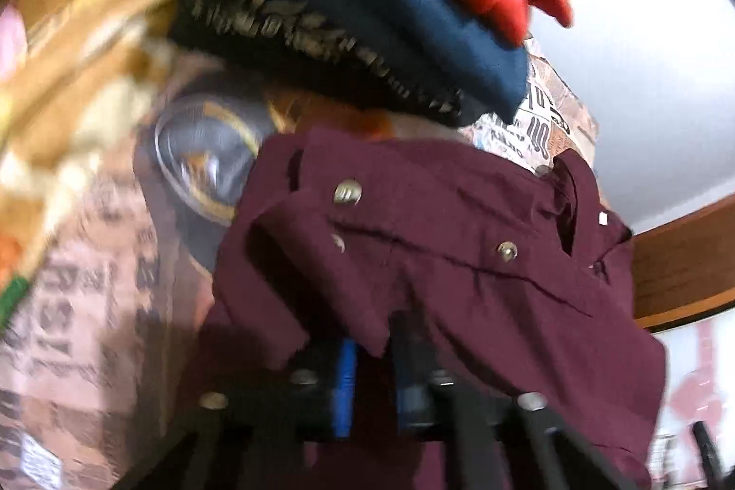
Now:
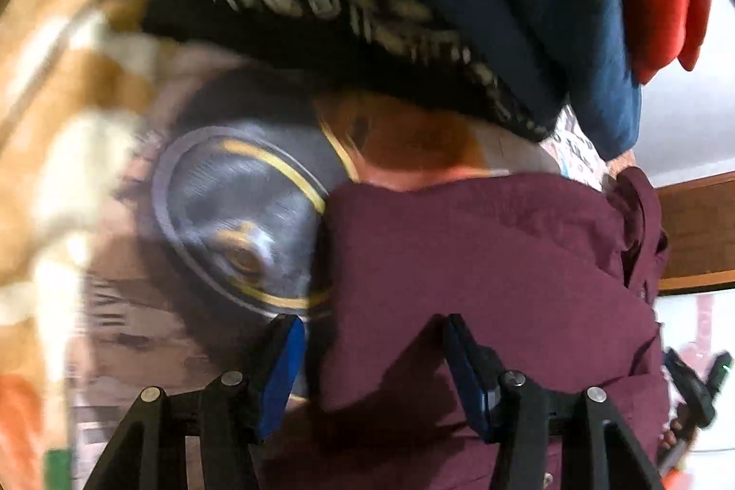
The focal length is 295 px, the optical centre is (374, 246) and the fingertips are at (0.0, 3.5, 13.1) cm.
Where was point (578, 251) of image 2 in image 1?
[486, 198]
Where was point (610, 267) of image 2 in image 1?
[531, 220]
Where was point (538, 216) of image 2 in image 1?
[437, 164]
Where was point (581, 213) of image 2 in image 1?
[488, 168]
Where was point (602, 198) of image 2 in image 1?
[529, 173]
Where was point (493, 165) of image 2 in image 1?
[403, 137]
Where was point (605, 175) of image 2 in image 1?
[543, 165]
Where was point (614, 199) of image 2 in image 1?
[547, 177]
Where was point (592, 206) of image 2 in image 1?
[504, 166]
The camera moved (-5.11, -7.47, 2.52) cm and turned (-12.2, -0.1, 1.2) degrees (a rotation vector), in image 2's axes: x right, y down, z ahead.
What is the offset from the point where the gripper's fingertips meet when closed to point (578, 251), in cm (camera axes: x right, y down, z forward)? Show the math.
Match in image 1: (486, 198)
Lens distortion: large, but it mostly cancels out here
Without the rotation = (486, 198) rotated by (12.2, 0.1, -1.2) degrees = (492, 128)
Shift in y = 128 - 251 = -123 px
Pixels from centre = 128 - 246 = -118 px
Depth = (focal length · move down - pixels from centre · move ahead) / shift = (295 · (-7.47) - (-118) · 2.52) / (-123) = (-2203.65 - (-297.36)) / (-123) = -1906.29 / (-123) = 15.5 cm
Right of the camera ≈ 13.0 cm
Down from the camera ≈ 0.3 cm
From the fingertips = (right, down, depth) - fingertips = (13.0, 0.3, 15.5) - (0.0, 3.5, 13.1) = (13.0, -3.2, 2.4) cm
Between the fingers? no
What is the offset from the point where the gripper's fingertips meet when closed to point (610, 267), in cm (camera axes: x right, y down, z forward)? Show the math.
Match in image 1: (531, 220)
Lens distortion: too large to triangulate
Estimated depth ≈ 15.9 cm
Right of the camera ≈ 16.7 cm
Down from the camera ≈ 1.5 cm
From the fingertips = (right, down, depth) - fingertips = (16.7, 1.5, 15.9) - (0.0, 3.5, 13.1) = (16.7, -2.0, 2.8) cm
Between the fingers? no
